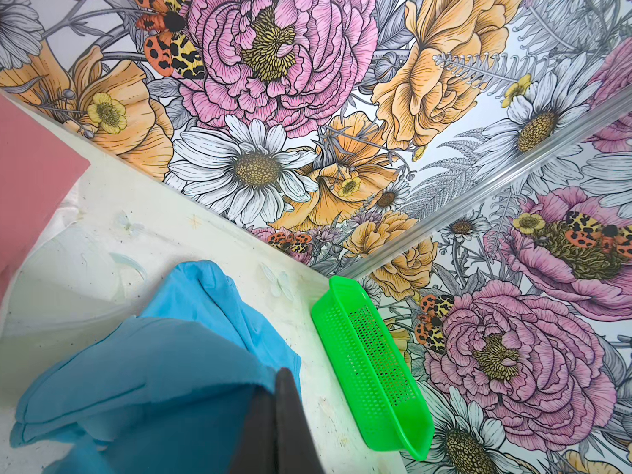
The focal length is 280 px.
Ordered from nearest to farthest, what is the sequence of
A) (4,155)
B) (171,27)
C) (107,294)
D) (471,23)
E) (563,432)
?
(4,155)
(107,294)
(171,27)
(471,23)
(563,432)

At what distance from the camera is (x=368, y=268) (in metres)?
1.030

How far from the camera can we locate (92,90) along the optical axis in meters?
0.386

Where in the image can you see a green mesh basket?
(367, 367)

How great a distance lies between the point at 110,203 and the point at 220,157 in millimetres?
227

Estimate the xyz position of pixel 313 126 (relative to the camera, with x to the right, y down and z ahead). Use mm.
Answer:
(-9, -213, 579)

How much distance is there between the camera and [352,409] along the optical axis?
645 millimetres

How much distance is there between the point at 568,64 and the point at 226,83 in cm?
74.5

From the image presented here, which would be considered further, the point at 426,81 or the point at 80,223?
the point at 426,81

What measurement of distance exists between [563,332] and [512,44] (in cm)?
59.9

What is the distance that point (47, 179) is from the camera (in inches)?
10.72

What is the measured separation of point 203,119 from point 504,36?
0.592 metres

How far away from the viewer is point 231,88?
1.526 feet

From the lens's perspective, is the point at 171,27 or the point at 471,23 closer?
the point at 171,27

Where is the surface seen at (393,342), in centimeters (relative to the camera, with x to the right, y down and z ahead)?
(20.9, 27.3, 84.4)

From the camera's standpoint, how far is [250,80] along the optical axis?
1.538 feet

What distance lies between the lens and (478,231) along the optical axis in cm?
90.1

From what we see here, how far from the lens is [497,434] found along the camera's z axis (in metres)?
0.736
